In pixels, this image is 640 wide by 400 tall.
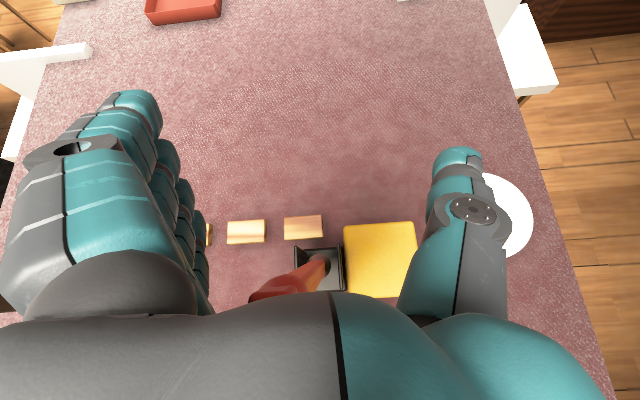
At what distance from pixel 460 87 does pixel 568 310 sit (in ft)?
2.050

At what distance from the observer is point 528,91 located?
3.507ft

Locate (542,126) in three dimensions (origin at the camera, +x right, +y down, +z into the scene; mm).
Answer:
(1287, -425, 1502)

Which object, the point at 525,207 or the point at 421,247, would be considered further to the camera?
the point at 525,207

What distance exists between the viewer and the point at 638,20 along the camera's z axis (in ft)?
5.054

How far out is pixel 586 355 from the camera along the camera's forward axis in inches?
21.74

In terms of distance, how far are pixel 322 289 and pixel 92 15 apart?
1.341m

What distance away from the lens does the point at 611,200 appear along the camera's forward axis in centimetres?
135.1

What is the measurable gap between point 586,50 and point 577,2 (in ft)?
1.195

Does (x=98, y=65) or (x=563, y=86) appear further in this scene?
(x=563, y=86)

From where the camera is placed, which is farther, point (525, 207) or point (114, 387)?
point (525, 207)

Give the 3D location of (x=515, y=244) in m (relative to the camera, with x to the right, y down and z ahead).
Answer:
(0.462, 0.105, 0.613)

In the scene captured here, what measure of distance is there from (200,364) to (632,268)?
1.976m

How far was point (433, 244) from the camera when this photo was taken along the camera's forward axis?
0.103 m

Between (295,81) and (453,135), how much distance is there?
1.650 feet

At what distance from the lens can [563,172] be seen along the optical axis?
4.641ft

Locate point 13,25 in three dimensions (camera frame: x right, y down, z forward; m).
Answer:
(-2.567, -1.462, 2.174)

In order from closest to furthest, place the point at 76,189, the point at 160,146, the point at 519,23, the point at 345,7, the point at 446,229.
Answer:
the point at 76,189
the point at 446,229
the point at 160,146
the point at 345,7
the point at 519,23

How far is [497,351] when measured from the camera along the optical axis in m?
0.044

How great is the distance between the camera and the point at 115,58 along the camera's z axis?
0.926 m

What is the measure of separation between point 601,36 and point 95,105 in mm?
2732

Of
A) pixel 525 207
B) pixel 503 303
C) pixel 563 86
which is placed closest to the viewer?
pixel 503 303

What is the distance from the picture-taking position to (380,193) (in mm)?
695
